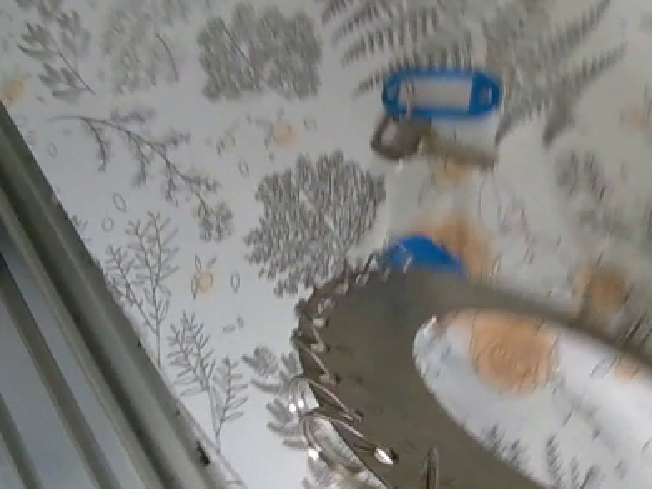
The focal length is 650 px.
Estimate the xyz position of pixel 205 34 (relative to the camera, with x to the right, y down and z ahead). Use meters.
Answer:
(-0.056, -0.100, 0.329)

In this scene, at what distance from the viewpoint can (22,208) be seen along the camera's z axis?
34.0 centimetres

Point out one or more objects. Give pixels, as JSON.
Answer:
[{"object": "keyring", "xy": [361, 373]}]

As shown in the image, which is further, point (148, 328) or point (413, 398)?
point (148, 328)

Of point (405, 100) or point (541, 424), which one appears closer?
point (541, 424)

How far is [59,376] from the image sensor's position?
29.4 centimetres

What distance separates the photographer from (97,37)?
1.173ft

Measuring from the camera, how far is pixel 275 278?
26.6 centimetres

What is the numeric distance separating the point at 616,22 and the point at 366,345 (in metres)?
0.158

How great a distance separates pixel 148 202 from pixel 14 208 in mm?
83

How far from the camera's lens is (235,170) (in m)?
0.293

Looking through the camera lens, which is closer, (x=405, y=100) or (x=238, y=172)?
(x=405, y=100)

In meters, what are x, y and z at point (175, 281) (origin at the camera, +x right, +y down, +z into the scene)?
(-0.063, 0.016, 0.285)

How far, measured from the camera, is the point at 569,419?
0.667 feet

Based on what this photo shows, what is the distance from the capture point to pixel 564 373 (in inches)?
8.23

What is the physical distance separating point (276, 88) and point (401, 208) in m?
0.087

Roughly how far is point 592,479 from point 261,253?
0.153 meters

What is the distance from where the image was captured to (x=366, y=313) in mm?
243
